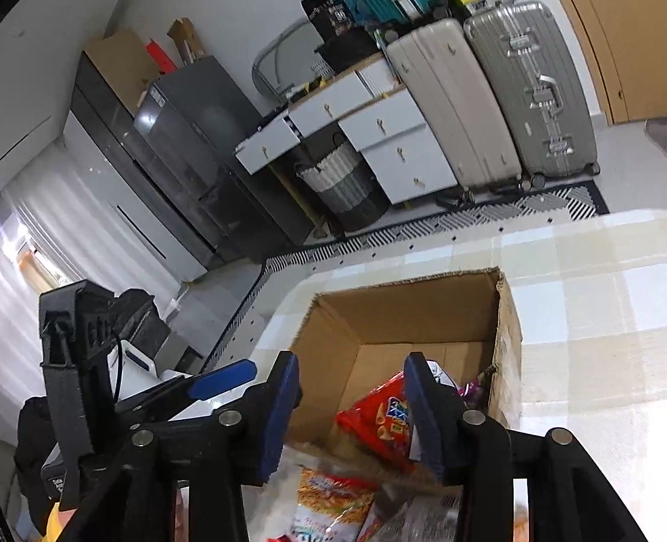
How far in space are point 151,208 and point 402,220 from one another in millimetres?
2255

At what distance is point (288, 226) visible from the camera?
1899 mm

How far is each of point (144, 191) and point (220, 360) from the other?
1732 mm

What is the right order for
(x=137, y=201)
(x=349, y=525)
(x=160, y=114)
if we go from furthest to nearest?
(x=137, y=201) → (x=160, y=114) → (x=349, y=525)

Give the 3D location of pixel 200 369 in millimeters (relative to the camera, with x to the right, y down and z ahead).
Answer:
(-838, 597, 1698)

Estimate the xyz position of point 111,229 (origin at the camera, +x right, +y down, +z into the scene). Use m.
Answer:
(-2.487, -0.500, 2.718)

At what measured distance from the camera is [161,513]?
4.4cm

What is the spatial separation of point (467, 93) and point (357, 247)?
0.916 m

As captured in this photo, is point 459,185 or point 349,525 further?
point 459,185

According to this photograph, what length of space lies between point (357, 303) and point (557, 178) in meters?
1.221

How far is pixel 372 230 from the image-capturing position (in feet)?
5.212

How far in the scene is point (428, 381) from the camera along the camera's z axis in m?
0.091

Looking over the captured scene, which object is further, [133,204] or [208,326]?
[133,204]

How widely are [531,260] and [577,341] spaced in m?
0.126

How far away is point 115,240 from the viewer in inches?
108.25

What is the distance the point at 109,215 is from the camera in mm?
2705

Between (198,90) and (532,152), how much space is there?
1826mm

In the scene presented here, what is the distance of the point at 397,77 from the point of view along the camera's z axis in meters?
1.030

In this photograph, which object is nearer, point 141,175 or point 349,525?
point 349,525

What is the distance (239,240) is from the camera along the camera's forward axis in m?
2.184

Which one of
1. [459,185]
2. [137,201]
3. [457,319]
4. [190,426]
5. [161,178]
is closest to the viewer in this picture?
[190,426]

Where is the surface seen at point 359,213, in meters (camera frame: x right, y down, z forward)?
(0.137, -0.309, 1.603)

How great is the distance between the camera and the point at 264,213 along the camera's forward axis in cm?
184.7
